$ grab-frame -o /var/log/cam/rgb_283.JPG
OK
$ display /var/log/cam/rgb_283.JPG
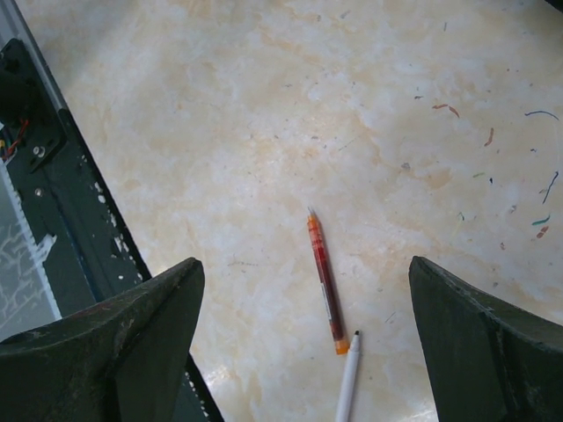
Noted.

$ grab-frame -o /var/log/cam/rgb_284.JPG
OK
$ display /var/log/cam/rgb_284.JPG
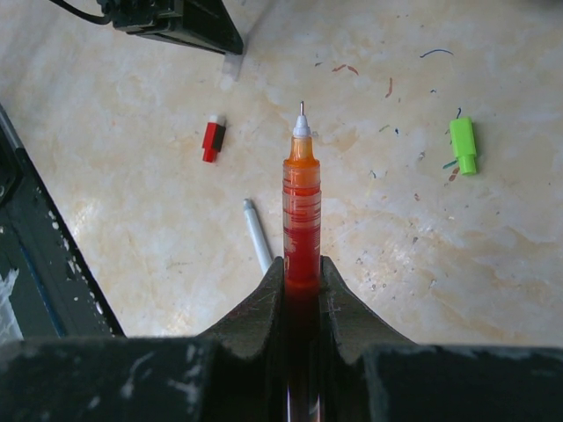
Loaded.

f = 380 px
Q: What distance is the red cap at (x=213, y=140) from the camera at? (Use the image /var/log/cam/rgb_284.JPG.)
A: Depth: 33.3 centimeters.
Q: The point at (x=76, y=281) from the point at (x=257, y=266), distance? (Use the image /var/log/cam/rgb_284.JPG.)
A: My estimate is 23.3 centimeters.
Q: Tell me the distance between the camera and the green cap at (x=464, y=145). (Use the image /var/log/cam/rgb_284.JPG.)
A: 22.4 centimeters.
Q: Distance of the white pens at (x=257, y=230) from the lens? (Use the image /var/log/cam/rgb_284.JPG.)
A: Roughly 30.5 centimeters from the viewpoint.
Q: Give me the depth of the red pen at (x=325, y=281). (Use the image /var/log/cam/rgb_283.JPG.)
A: It's roughly 31.2 centimeters from the lens.
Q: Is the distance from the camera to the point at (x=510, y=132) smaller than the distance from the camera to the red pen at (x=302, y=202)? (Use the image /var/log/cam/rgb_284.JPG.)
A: No
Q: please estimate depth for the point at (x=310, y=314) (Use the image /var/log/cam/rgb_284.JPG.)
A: Its depth is about 10.5 centimeters.
